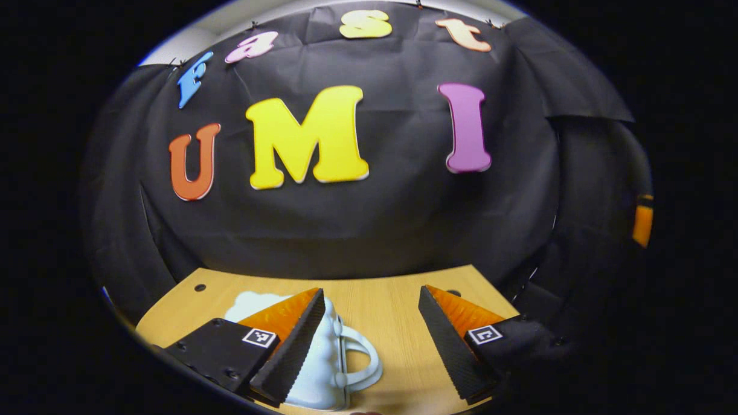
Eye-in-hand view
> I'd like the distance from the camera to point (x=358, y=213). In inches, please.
19.3 inches.
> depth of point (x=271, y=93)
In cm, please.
40.1 centimetres.
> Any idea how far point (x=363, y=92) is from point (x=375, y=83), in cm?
4.9 centimetres.
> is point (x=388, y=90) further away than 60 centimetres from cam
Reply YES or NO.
NO.
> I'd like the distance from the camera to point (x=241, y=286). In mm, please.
476 millimetres.
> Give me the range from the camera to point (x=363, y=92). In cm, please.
41.4 centimetres.
